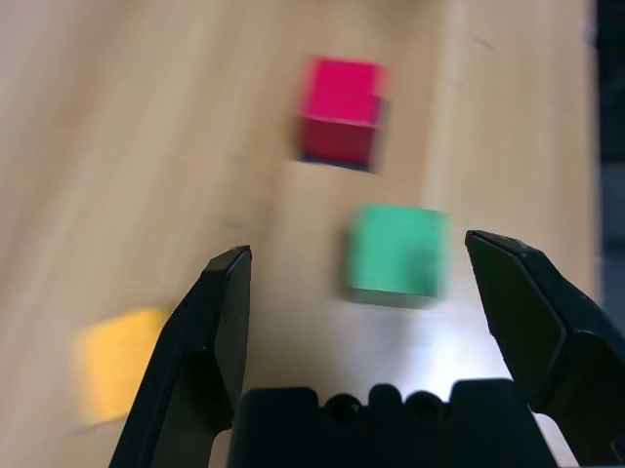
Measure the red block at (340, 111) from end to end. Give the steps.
True size ~ 5.4 cm
Opposite edges: (335, 162), (346, 61)
Apparent size = sqrt((346 - 335)**2 + (162 - 61)**2) = 102 px
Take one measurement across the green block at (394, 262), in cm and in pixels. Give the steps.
True size ~ 4.0 cm
Opposite edges: (393, 294), (398, 206)
Apparent size = sqrt((398 - 393)**2 + (294 - 206)**2) = 88 px
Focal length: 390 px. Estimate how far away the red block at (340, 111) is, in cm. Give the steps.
Distance = focal length * true size / apparent size = 390 * 5.4 / 102 = 20.6 cm
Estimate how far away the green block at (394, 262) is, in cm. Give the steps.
Distance = focal length * true size / apparent size = 390 * 4.0 / 88 = 17.7 cm
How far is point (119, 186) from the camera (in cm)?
22.2
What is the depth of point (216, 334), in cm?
7.8
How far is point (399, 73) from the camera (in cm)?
24.4
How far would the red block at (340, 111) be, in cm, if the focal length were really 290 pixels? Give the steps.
Distance = focal length * true size / apparent size = 290 * 5.4 / 102 = 15.4 cm
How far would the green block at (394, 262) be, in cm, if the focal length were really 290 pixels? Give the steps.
Distance = focal length * true size / apparent size = 290 * 4.0 / 88 = 13.2 cm
